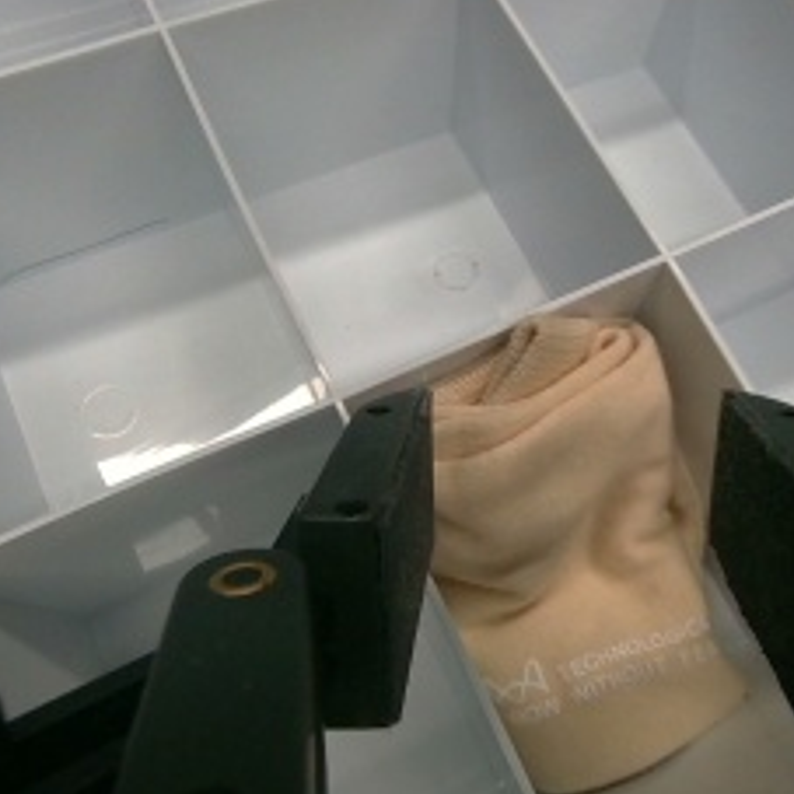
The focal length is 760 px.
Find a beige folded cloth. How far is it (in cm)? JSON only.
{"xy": [568, 582], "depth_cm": 13.9}
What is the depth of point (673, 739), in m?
0.132
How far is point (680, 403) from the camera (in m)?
0.146
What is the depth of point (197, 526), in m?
0.137
